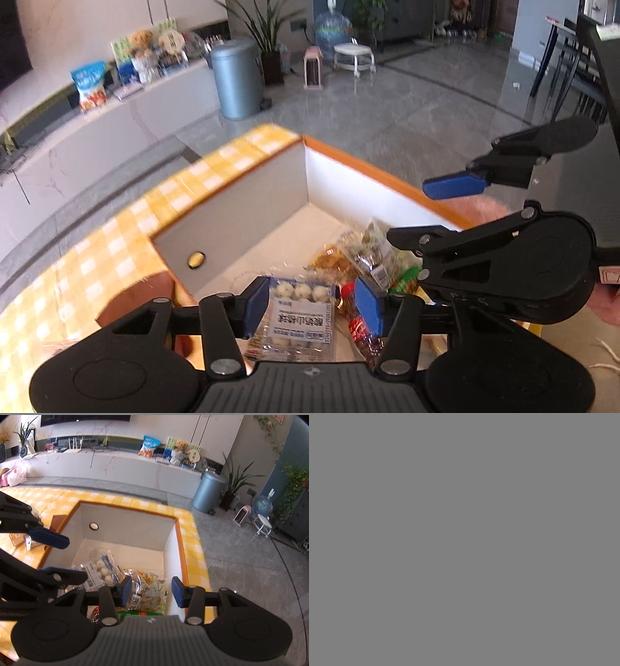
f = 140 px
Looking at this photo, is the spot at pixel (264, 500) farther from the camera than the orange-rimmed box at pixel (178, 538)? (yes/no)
yes

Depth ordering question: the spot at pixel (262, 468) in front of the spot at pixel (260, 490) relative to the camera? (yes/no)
yes

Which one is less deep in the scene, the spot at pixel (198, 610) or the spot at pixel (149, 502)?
spot at pixel (198, 610)

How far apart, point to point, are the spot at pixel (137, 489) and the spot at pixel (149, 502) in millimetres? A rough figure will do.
996

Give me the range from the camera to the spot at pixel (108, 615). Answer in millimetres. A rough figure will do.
62

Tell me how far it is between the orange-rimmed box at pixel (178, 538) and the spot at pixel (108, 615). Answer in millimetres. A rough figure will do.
217

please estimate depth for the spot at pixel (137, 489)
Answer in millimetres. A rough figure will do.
1402

